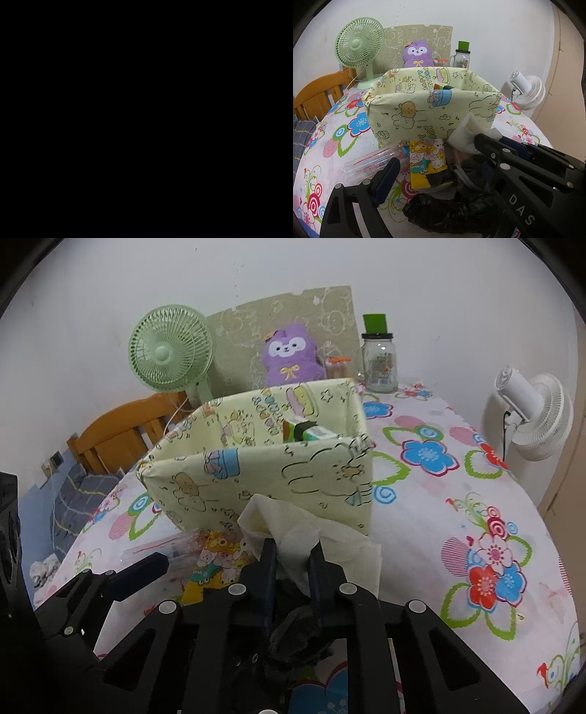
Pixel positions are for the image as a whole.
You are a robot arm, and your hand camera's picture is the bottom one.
Tell me how far it is between the yellow cartoon-print bin at (263, 472) and the surface at (366, 583).
[A] 3.7 in
[B] 28.9 in
[C] 14.5 in
[D] 7.3 in
[A] 3.7 in
what depth is the white cloth at (293, 520) at
[A] 12.5 in
[B] 5.1 in
[C] 3.2 in
[D] 8.0 in
[B] 5.1 in
Does the flowered tablecloth at (457, 494) or the green desk fan at (169, 351) sit farther from the camera?
[A] the flowered tablecloth
[B] the green desk fan
[B] the green desk fan
Okay, the yellow cartoon-print bin at (263, 472) versus the surface at (341, 420): which one's closer to the camera?
[A] the surface at (341, 420)
[B] the yellow cartoon-print bin at (263, 472)
[B] the yellow cartoon-print bin at (263, 472)
Where along the depth axis is the surface at (329, 309), counting from the camera?
[A] 27.2 in
[B] 11.1 in
[C] 42.7 in
[D] 17.4 in
[D] 17.4 in
What is the direct line distance between the green desk fan at (169, 351) and the purple plush toy at (291, 356)?
[A] 10.6 in
[B] 17.7 in
[C] 29.7 in
[D] 6.3 in
[A] 10.6 in
I'd like to know how much farther the purple plush toy at (291, 356) is than the surface at (237, 495) from where the camera is.
[A] 11.3 in
[B] 23.0 in
[C] 46.8 in
[A] 11.3 in
